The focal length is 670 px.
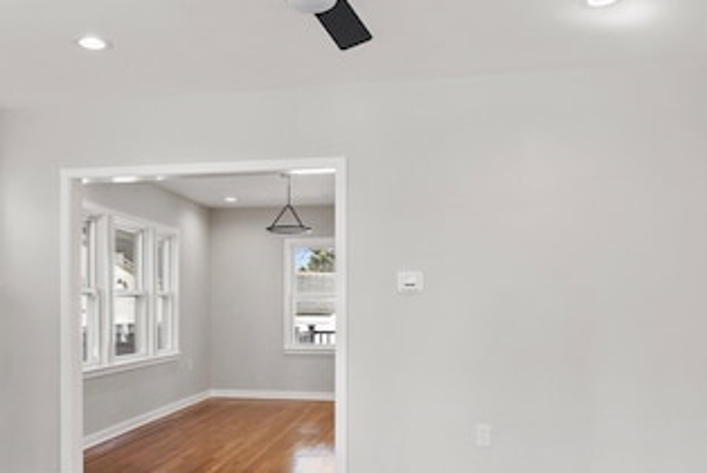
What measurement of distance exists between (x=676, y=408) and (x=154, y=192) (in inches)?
213

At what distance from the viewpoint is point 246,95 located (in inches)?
170

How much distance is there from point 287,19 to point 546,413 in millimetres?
2585

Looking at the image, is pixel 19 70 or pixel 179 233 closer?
pixel 19 70

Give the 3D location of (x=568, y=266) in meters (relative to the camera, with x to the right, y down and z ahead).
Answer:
(1.22, 0.19, 4.03)

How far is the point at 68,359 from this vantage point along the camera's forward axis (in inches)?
169

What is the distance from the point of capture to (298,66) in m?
3.90

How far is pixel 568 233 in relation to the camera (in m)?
4.06

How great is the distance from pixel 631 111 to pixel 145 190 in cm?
478

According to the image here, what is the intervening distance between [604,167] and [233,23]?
224 cm

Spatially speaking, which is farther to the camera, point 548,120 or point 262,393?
point 262,393

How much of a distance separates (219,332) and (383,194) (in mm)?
5294

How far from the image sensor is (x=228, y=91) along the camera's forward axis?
4286 millimetres

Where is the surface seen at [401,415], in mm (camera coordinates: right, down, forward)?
(285, 1096, 4023)

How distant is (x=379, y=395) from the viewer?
406 cm

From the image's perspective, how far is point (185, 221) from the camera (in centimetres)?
810

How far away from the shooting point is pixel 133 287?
23.1 ft

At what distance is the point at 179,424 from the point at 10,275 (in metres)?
2.97

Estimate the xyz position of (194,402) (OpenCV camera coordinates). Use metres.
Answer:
(-2.02, 2.09, 8.10)

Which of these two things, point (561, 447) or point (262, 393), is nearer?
point (561, 447)

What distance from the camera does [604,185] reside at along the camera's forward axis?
13.3ft
